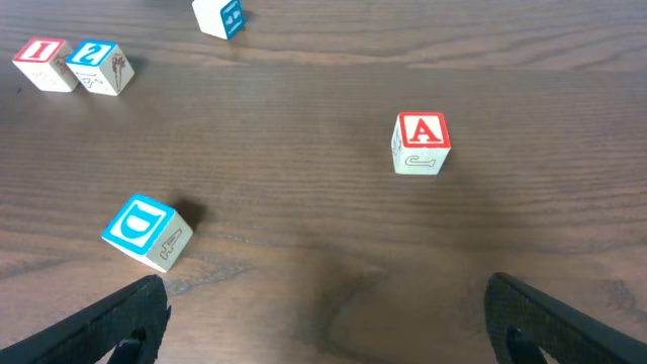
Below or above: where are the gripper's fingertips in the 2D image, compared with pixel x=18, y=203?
below

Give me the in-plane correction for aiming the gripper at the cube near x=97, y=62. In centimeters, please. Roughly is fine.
left: 17 cm, then up: 5 cm

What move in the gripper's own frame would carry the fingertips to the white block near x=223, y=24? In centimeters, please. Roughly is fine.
left: 9 cm, then up: 8 cm, then forward: 25 cm

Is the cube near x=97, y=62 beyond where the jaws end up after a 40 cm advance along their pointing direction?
no

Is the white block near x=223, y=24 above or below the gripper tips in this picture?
above

